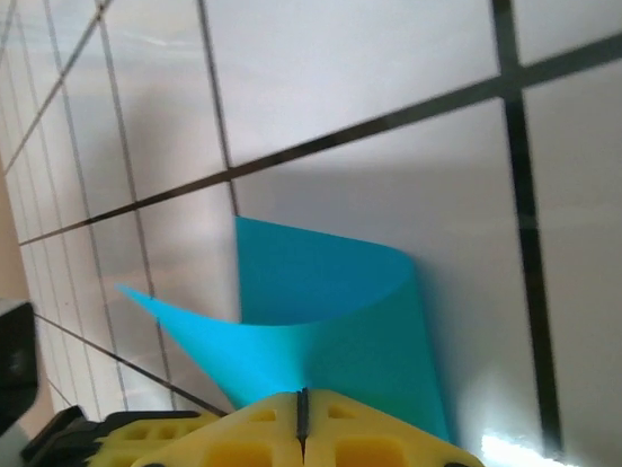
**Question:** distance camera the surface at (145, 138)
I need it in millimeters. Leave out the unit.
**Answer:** 208

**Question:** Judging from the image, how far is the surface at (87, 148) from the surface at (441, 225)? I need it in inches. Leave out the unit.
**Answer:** 10.3

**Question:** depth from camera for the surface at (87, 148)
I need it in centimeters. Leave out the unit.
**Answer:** 28.4

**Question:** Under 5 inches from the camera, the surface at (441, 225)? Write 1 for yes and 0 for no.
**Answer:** 1

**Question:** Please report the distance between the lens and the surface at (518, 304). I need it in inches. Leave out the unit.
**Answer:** 3.4

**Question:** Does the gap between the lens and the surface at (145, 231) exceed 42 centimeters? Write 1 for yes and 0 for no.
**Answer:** 0

